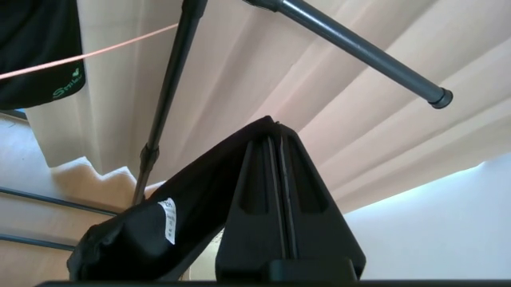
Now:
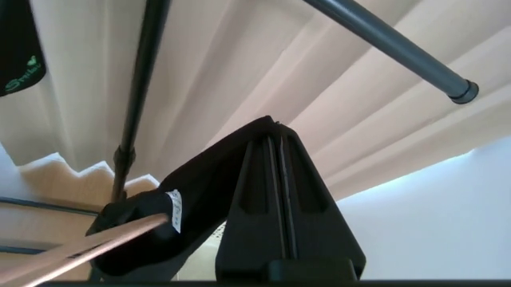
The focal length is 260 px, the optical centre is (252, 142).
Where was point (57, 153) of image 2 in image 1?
[84, 157]
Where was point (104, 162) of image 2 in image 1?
[125, 167]
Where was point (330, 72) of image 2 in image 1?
[335, 86]
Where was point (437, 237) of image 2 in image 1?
[445, 250]
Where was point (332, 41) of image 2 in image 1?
[336, 58]
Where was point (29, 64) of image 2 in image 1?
[73, 75]
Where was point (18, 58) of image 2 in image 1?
[65, 70]
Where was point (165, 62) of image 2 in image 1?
[187, 75]
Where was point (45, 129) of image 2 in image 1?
[77, 134]
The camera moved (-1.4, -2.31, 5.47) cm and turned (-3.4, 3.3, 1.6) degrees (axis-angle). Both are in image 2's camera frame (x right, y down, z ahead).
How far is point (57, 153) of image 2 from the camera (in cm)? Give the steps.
Match in image 1: (84, 157)
Lens distortion: small
With the camera's turn undone = (84, 157) rotated by (3.4, -3.3, -1.6) degrees = (63, 147)
Disparity in x = 63 - 57 = 6 px, too small to triangulate
Depth by eye ≈ 104.7 cm
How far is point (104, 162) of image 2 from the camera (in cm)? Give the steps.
Match in image 1: (125, 167)
Lens distortion: small
With the camera's turn undone = (125, 167) rotated by (3.4, -3.3, -1.6) degrees = (107, 156)
Disparity in y = 156 - 162 = -6 px, too small to triangulate
Depth by eye ≈ 104.8 cm
